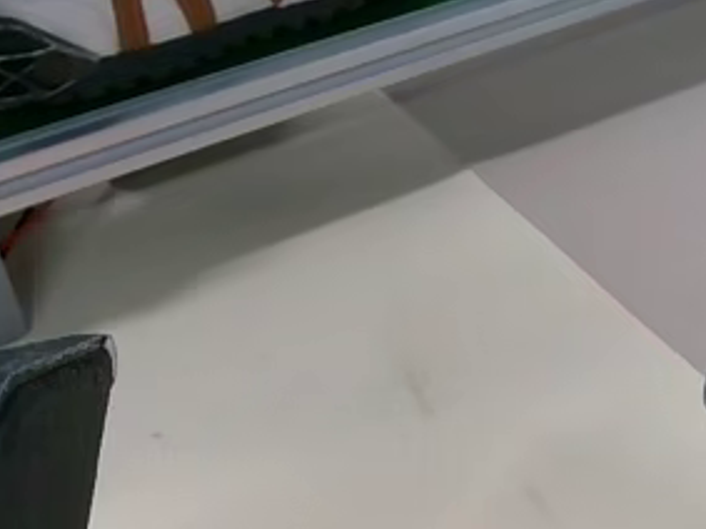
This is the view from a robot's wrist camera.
> Could you figure out which of pixel [300, 303] and pixel [58, 410] is farther away?
Pixel [300, 303].
> between pixel [485, 148] and pixel [430, 31] which is further from camera
Pixel [485, 148].
> How far does pixel [622, 320] sit from pixel [430, 31], in centimeters?
11.8 cm.
> What distance is there between pixel [300, 303] and pixel [58, 410], in centimeters?
25.6 cm.
> What is the depth value of pixel [442, 118], in centimeters?
41.7 cm.
> What distance separates pixel [622, 320] from the camera, in centimeters?
32.8 cm.
